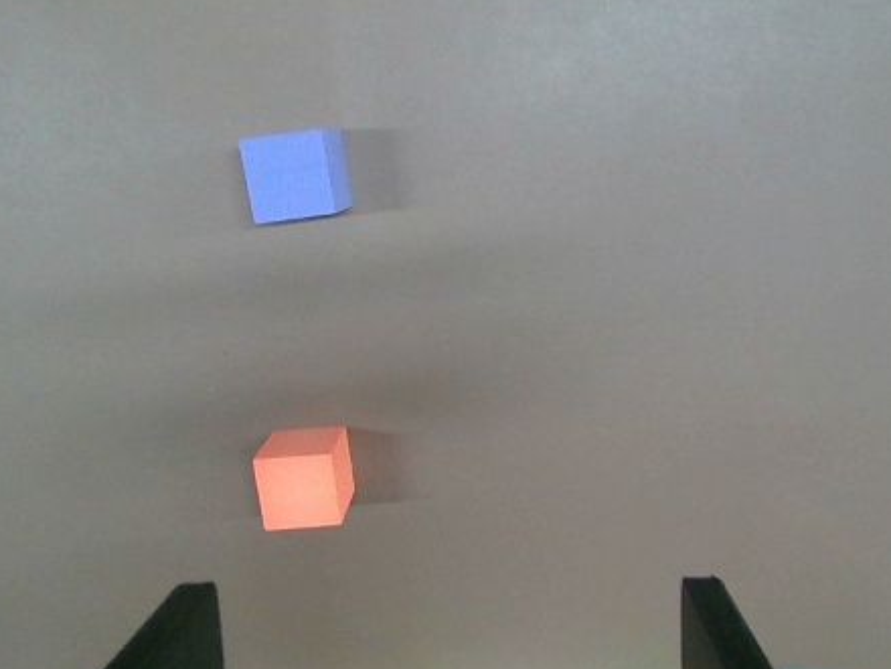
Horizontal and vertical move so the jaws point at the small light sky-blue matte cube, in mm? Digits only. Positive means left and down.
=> [+130, -105]
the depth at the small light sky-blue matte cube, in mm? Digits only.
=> 555
